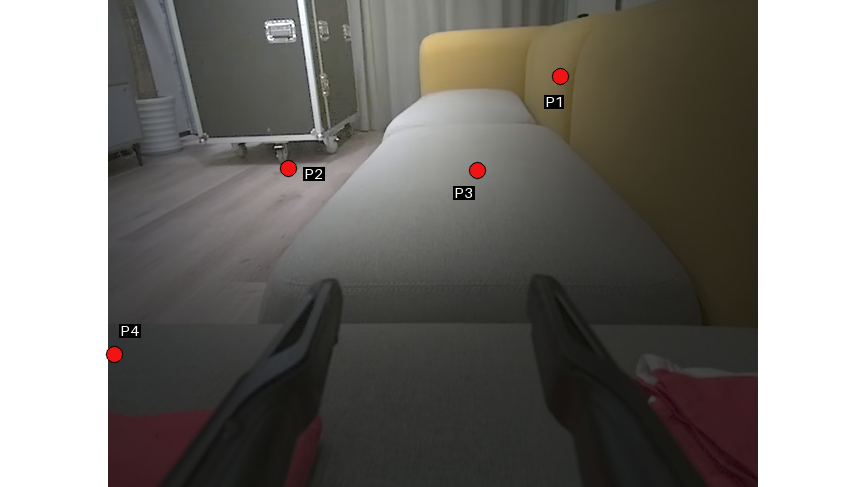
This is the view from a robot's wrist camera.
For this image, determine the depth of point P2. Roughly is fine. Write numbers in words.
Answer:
Two hundred fifty-seven centimetres
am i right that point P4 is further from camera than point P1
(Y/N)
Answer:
N
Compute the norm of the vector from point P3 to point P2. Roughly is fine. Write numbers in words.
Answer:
One hundred ninety-one centimetres
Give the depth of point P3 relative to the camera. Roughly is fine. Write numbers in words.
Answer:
Ninety centimetres
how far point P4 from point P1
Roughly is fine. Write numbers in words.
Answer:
One hundred fifty-three centimetres
